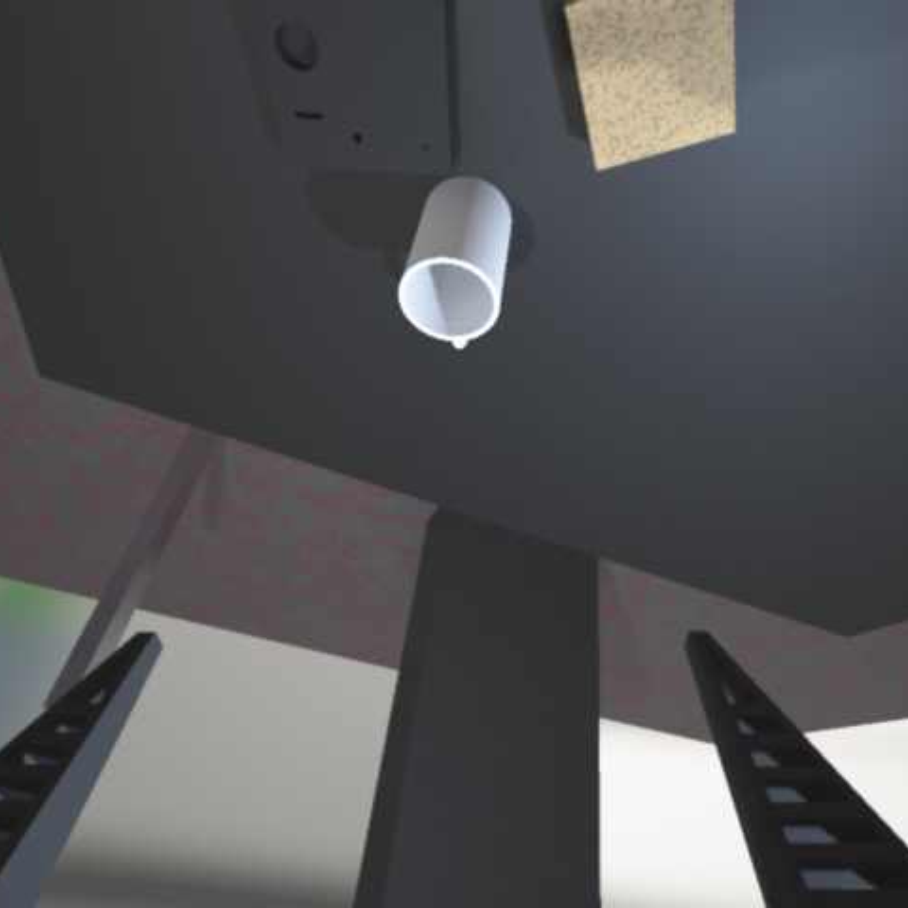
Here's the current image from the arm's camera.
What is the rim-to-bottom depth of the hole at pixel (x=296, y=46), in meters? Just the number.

0.011

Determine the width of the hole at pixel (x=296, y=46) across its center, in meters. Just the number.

0.027

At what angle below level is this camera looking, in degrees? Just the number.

35

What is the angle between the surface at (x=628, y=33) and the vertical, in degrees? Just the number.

90

